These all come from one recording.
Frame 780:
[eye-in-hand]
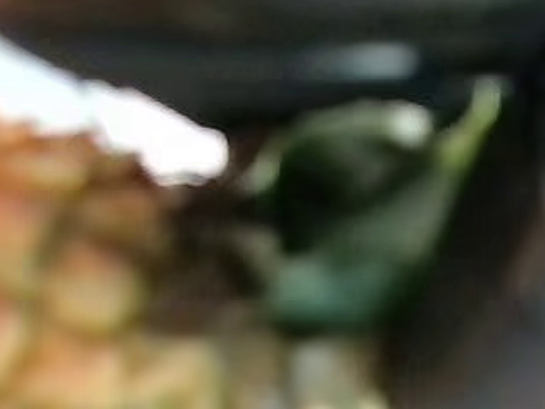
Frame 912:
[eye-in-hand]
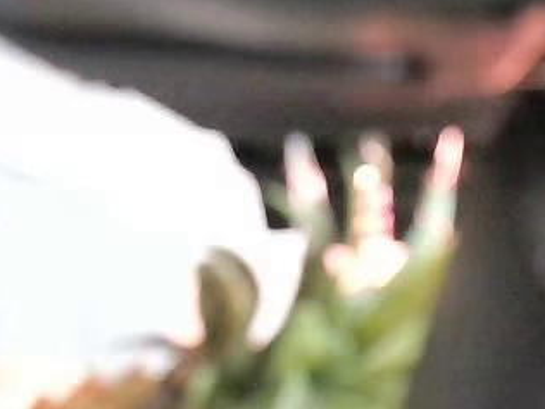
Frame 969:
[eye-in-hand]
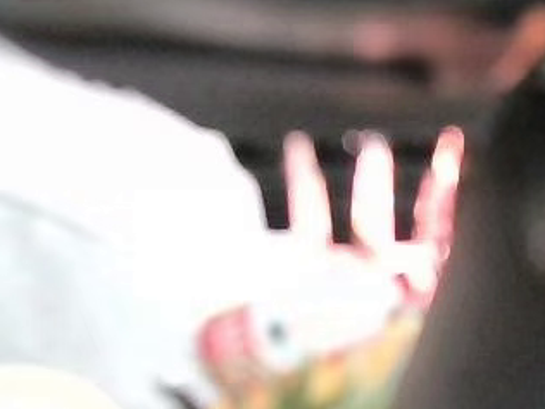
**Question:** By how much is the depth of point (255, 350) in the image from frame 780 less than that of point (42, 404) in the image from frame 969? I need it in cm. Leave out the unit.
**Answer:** 16.8

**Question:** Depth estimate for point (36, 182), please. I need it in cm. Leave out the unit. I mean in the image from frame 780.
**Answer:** 10.3

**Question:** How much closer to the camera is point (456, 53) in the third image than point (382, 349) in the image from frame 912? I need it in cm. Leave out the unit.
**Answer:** 8.9

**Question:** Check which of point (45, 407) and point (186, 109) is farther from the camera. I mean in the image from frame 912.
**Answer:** point (45, 407)

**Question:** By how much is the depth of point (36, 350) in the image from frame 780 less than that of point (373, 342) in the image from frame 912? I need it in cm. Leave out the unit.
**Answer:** 5.7

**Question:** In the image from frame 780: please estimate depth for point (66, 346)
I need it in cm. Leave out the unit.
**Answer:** 8.9

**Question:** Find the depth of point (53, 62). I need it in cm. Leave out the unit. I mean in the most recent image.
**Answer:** 6.8

